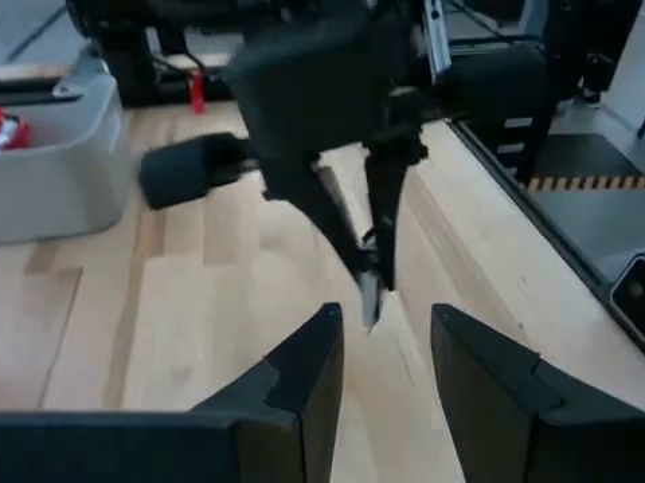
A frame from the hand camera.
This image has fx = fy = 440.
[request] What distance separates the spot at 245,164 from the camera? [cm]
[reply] 21.6 centimetres.
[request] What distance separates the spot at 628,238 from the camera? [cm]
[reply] 163.7 centimetres.
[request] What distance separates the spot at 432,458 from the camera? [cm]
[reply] 22.2 centimetres.
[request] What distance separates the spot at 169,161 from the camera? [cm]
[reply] 19.8 centimetres.
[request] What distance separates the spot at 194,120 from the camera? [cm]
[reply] 52.3 centimetres.
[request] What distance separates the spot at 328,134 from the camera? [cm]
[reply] 14.7 centimetres.
